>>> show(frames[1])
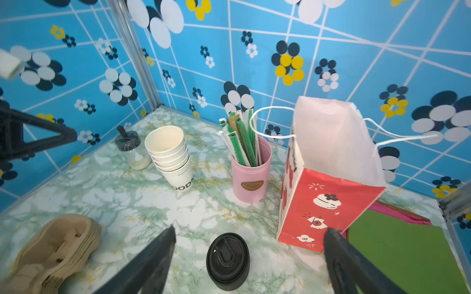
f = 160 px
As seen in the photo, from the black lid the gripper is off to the right.
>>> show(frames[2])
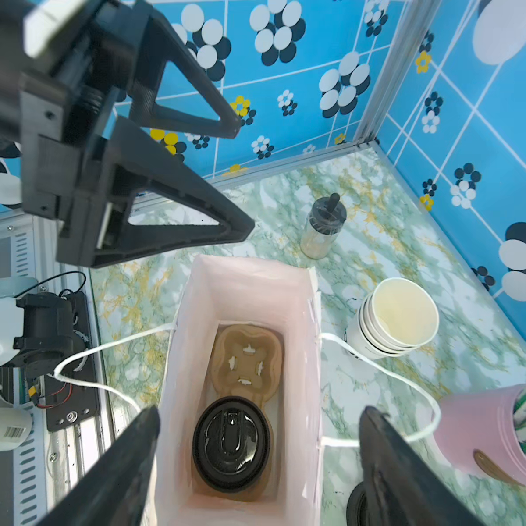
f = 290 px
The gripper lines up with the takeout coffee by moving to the left.
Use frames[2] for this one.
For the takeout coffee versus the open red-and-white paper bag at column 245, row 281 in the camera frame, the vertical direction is down.
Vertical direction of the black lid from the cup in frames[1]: down
